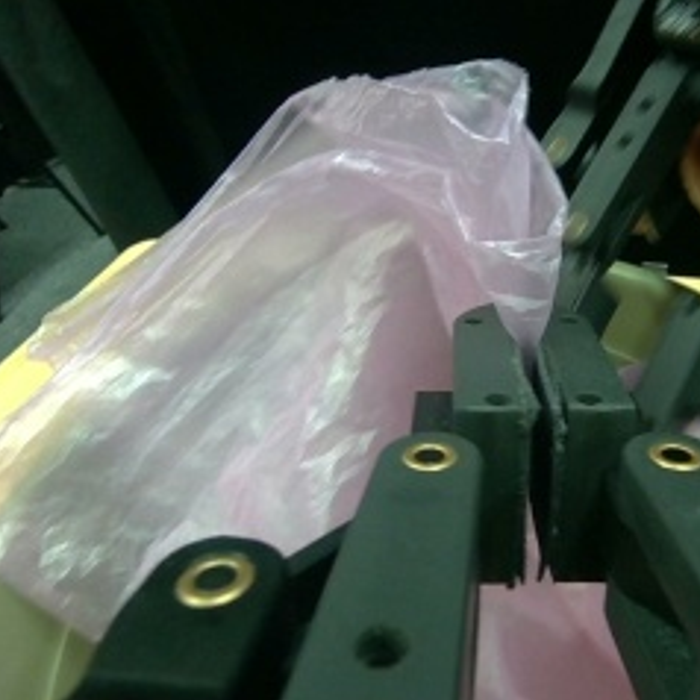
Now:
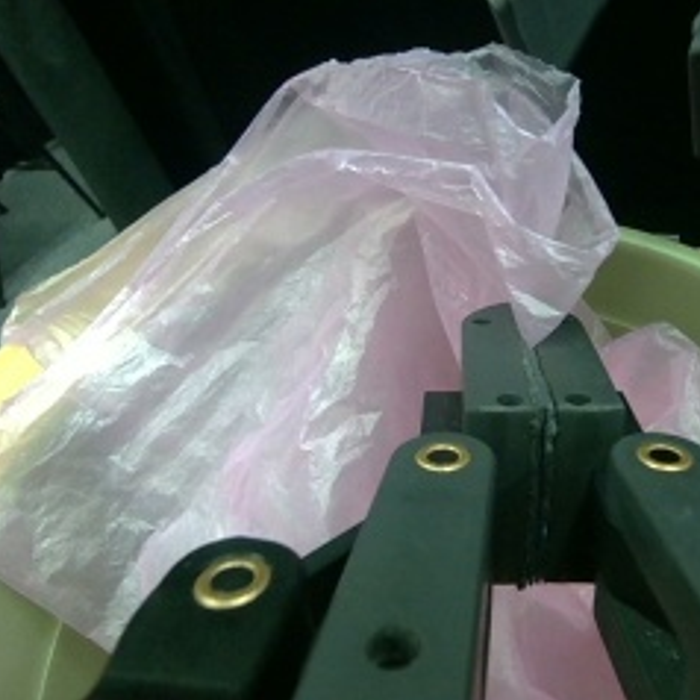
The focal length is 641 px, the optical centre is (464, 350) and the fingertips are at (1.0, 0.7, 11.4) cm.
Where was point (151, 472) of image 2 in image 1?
[149, 483]
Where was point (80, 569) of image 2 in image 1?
[85, 576]
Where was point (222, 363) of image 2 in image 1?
[213, 378]
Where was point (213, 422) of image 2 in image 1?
[208, 434]
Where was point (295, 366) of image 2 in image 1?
[289, 383]
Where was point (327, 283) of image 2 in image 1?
[320, 302]
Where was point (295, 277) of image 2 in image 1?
[287, 294]
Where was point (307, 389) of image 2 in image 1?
[303, 409]
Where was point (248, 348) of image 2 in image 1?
[239, 363]
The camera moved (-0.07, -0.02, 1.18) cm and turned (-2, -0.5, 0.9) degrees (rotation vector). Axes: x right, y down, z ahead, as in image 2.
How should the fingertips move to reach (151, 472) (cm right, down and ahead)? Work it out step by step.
Same point in image 1: (149, 483)
Lens distortion: small
Corrected for the turn = (149, 483) rotated by (2, 0.5, -0.9) degrees = (160, 464)
Shift in x = 160 − 151 = 9 px, too small to triangulate
Depth by eye ≈ 14.5 cm
Right of the camera = (x − centre x) × depth / focal length = (151 − 464) × 14.5 / 641 = -7.1 cm
Down from the camera = (y − centre y) × depth / focal length = (472 − 350) × 14.5 / 641 = 2.8 cm
Offset = (right, down, depth) − fingertips = (-7.1, 2.8, 14.5) − (1.0, 0.7, 11.4) = (-8.1, 2.1, 3.1) cm
Between the fingers? no
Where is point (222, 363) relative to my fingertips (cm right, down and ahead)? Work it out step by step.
Same point in image 1: (213, 378)
Lens distortion: small
Corrected for the turn = (213, 378) rotated by (2, 0.5, -0.9) degrees = (220, 359)
Shift in y = 359 − 363 = -4 px, too small to triangulate
Depth by eye ≈ 15.2 cm
Right of the camera = (x − centre x) × depth / focal length = (222 − 464) × 15.2 / 641 = -5.7 cm
Down from the camera = (y − centre y) × depth / focal length = (363 − 350) × 15.2 / 641 = 0.3 cm
Offset = (right, down, depth) − fingertips = (-5.7, 0.3, 15.2) − (1.0, 0.7, 11.4) = (-6.7, -0.4, 3.8) cm
Between the fingers? no
